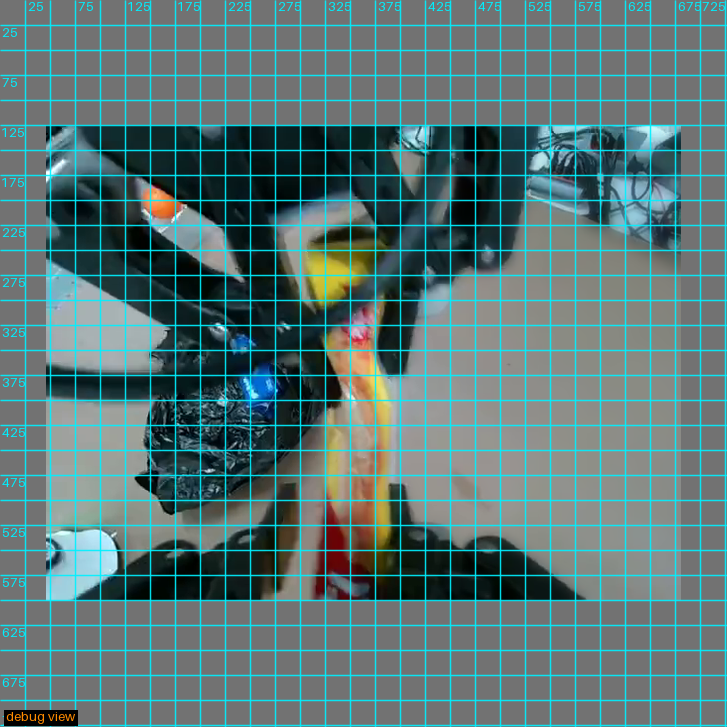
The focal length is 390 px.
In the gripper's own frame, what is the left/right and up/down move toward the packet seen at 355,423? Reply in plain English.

Correction is 0.6 centimetres to the right and 4.2 centimetres up.

